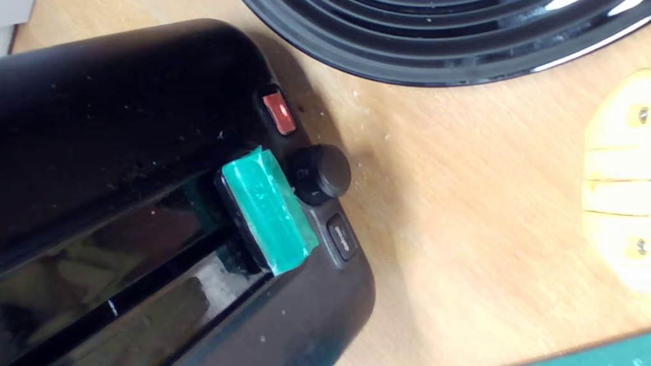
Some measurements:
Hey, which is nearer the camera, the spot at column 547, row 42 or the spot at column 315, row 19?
The spot at column 547, row 42.
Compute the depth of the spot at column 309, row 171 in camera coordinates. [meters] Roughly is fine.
~0.26m.
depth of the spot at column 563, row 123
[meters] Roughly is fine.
~0.24m.
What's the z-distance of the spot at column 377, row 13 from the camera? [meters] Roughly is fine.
~0.25m.
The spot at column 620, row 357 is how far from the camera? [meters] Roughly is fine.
~0.27m.
